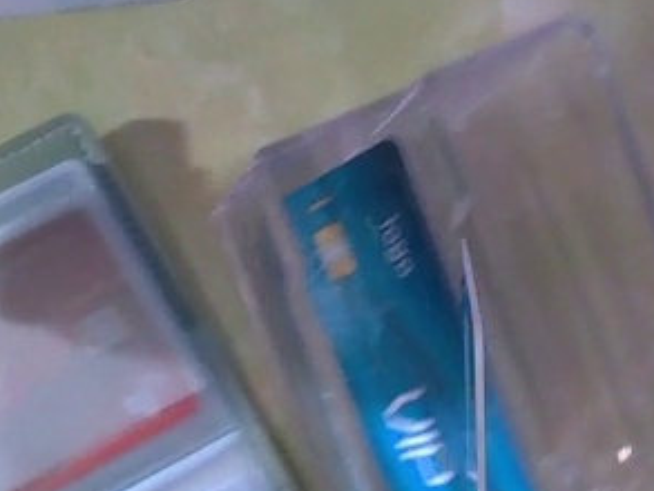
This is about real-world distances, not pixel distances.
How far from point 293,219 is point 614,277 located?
0.08 m

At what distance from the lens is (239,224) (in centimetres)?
21.8

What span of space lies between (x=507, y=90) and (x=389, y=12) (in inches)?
1.38

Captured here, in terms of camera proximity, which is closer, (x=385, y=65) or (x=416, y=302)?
(x=416, y=302)

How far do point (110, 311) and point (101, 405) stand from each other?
21mm

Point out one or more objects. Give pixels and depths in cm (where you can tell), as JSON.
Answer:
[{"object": "red-banded card", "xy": [59, 467], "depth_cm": 20.5}, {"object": "thin credit card", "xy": [469, 422]}, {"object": "bright blue credit card", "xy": [409, 364], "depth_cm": 17.9}, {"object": "clear plastic box", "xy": [505, 333]}]

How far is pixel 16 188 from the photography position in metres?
0.21

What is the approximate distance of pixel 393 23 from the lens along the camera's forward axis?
220 millimetres

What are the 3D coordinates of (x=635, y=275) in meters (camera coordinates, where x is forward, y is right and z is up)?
(0.212, 0.078, -0.007)

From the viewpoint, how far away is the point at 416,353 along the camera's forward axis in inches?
7.00

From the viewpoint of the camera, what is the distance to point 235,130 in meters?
0.22

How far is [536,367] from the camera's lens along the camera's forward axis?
212 mm

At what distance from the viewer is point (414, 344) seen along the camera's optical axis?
0.583 feet

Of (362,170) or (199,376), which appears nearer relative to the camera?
(362,170)

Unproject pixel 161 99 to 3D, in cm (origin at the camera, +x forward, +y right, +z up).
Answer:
(22.1, -3.9, 3.5)

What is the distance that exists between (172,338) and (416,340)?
0.202 feet

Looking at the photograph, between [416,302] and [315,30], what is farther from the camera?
[315,30]

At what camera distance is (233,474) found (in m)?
0.21
